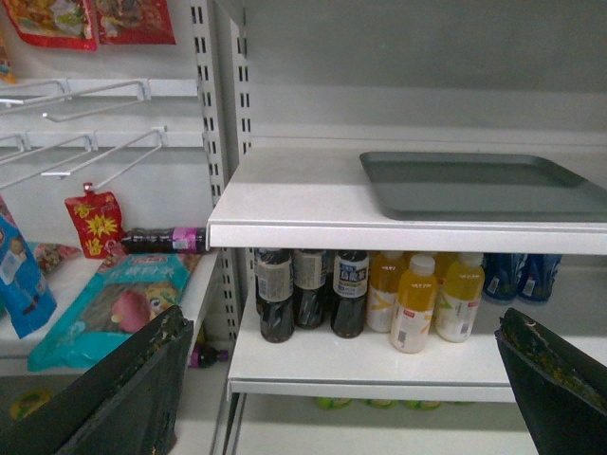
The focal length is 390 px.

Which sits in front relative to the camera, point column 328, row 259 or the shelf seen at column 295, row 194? shelf seen at column 295, row 194
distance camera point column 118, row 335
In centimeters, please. 58.9
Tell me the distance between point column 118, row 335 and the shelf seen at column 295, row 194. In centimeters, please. 34.8
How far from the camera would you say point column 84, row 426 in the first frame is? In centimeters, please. 6.2
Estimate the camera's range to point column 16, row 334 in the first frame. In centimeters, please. 64.0
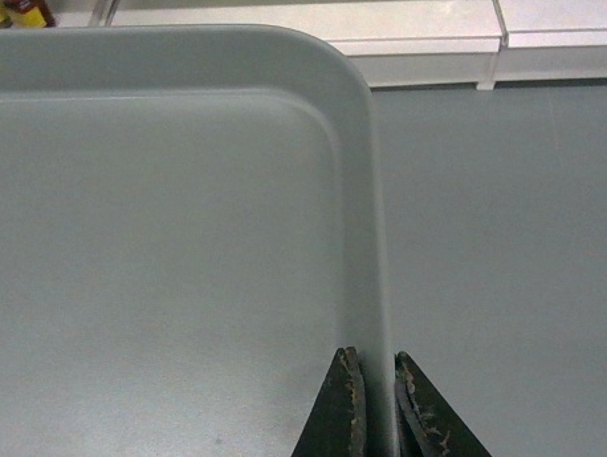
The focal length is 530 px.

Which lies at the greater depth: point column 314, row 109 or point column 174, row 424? point column 314, row 109
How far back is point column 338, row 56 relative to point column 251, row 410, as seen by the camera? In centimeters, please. 2.8
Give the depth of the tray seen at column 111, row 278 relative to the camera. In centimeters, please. 11.9
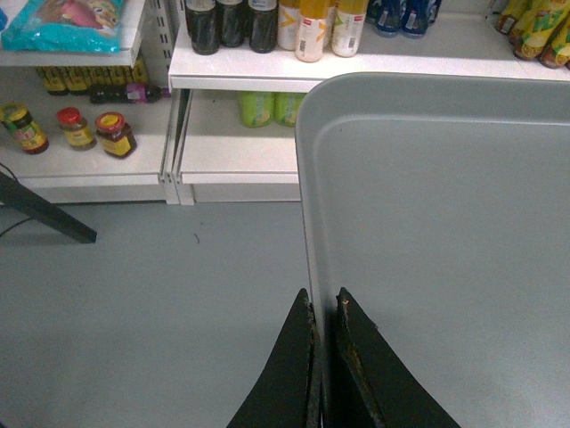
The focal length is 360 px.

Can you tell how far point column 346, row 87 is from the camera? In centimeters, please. 14.3
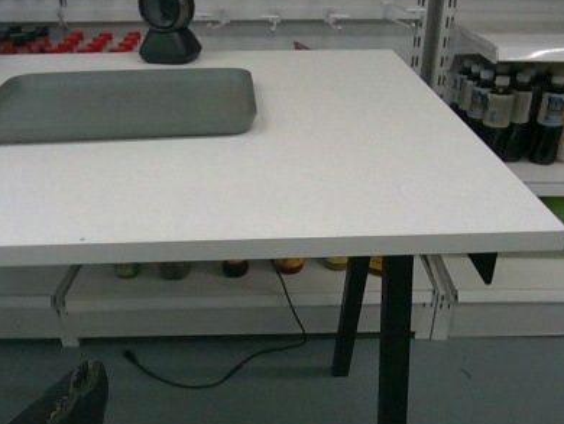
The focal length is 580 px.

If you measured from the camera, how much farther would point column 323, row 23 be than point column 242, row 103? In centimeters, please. 69.6
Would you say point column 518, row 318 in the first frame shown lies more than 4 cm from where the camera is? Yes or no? yes
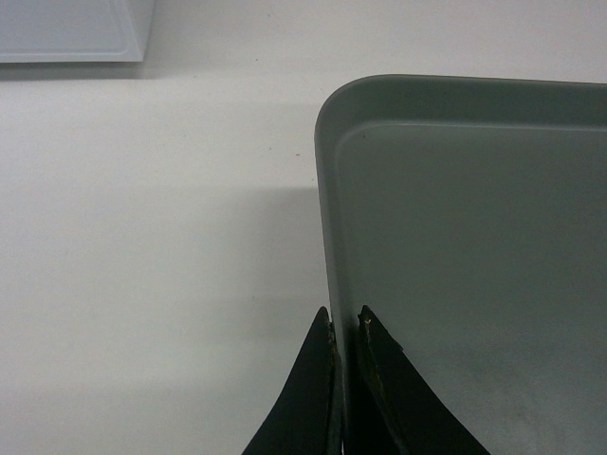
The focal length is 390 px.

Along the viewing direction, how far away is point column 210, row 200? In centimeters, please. 21.0
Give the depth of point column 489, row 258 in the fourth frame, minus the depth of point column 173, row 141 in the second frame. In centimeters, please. 42.0
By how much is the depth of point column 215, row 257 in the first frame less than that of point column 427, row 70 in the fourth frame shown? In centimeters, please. 69.2
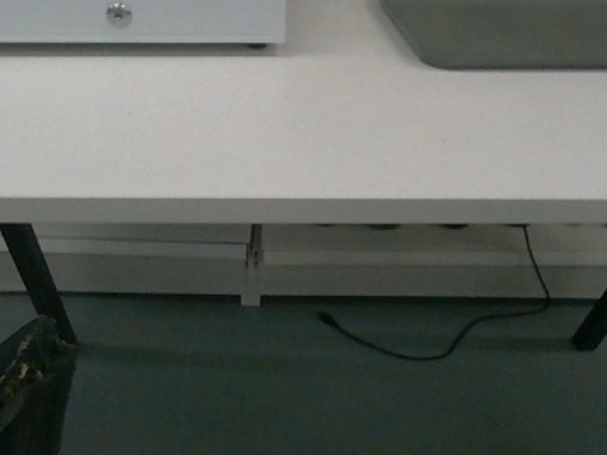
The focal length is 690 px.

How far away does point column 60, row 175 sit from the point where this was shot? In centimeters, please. 44.7
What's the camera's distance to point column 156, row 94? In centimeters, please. 55.8
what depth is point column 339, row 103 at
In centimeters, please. 56.3
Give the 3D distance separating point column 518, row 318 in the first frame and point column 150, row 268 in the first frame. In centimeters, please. 76.6
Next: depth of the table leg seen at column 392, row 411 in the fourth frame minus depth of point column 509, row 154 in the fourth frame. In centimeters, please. -61.5
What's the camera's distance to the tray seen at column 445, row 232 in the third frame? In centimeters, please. 12.4
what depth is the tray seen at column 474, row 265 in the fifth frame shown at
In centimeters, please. 11.7
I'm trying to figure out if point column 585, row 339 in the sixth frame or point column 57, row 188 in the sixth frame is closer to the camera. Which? point column 57, row 188 in the sixth frame
